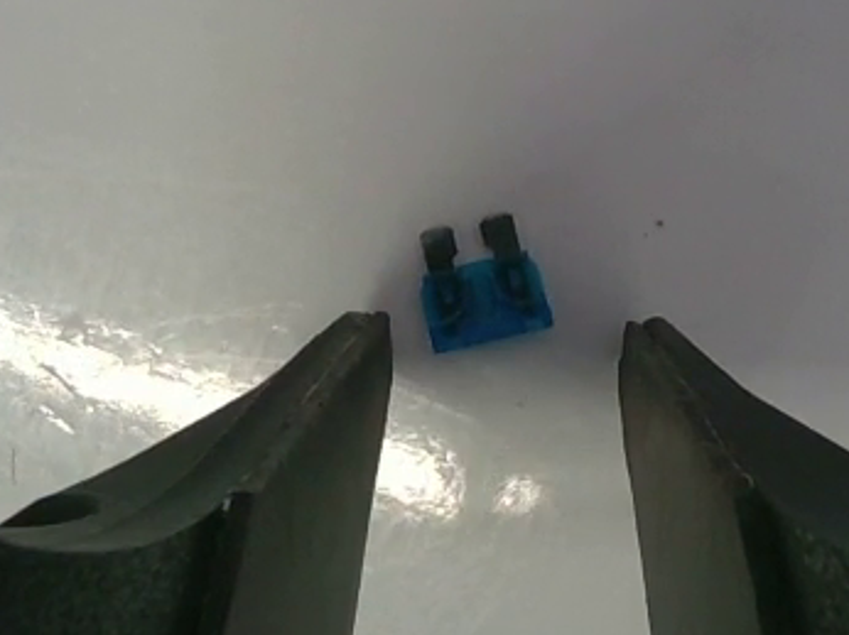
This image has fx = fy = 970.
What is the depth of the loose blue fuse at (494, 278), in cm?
14.4
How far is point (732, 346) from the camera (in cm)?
14.9
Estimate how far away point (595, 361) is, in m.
0.15
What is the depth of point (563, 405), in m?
0.15
